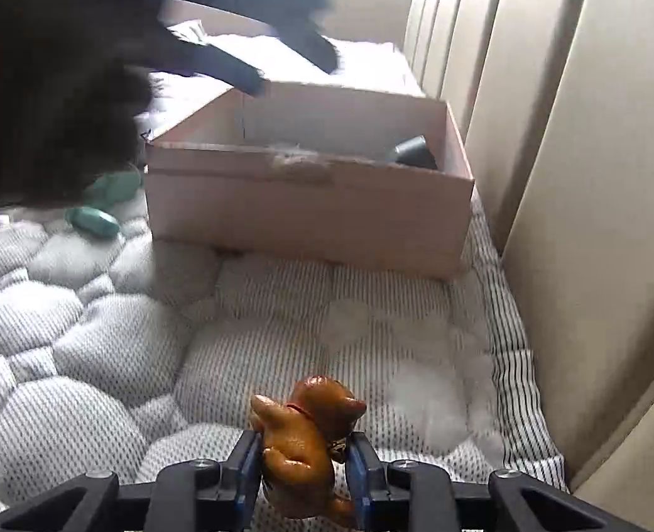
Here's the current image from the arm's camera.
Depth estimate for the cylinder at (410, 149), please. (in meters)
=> 0.345 m.
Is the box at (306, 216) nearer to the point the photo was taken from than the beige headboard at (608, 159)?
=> Nope.
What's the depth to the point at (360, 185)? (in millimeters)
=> 264 mm.
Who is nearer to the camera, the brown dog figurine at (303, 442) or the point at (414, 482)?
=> The point at (414, 482).
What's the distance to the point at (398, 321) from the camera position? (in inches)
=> 10.0 in.
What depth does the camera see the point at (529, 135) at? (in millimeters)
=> 294 mm.
